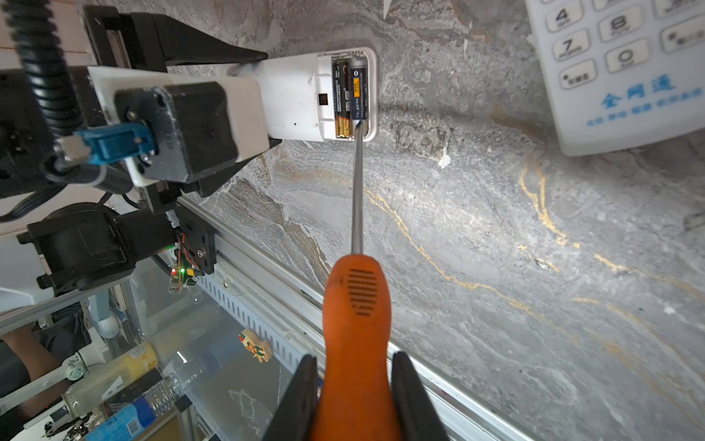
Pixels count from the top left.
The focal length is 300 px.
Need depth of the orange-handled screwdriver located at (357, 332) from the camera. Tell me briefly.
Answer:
8.4cm or so.
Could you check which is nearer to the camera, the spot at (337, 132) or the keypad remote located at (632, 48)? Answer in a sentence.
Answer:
That's the keypad remote located at (632, 48).
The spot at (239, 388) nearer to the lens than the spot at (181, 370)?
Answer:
Yes.
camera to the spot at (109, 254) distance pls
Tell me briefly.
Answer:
Looks like 33.7cm.
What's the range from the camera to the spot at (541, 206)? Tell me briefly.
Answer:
Approximately 15.1cm.
